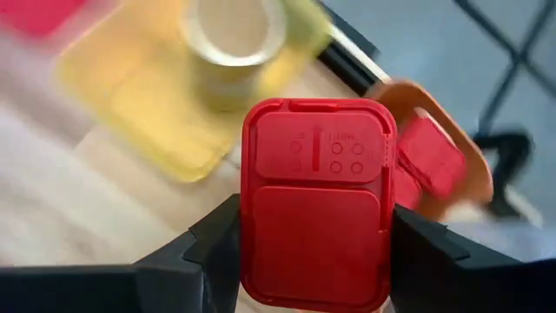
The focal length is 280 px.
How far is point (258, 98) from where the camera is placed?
29.1cm

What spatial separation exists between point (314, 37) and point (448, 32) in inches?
59.08

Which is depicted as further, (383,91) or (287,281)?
(383,91)

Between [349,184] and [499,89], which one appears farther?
[499,89]

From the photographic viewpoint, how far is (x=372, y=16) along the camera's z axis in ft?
4.36

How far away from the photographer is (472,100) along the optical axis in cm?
143.3

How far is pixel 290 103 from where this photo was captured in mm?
86

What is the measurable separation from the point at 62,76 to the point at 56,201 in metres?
0.11

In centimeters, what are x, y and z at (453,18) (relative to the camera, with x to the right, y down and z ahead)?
(88.8, -72.4, 144.9)

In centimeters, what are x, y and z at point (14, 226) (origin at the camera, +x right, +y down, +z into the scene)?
(-22.2, 5.7, 23.1)

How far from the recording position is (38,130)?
241 mm

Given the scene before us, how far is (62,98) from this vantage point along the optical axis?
24.8 centimetres

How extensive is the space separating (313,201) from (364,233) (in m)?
0.02

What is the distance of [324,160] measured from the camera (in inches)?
3.25

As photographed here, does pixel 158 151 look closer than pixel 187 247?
No

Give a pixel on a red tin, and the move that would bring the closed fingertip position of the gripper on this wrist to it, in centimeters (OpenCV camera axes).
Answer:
(316,202), offset (0.0, -0.6, -2.7)

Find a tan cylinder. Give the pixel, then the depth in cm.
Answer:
[232, 35], 17.8 cm

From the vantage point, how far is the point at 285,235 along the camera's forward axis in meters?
0.08

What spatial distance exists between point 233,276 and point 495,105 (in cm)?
183.0
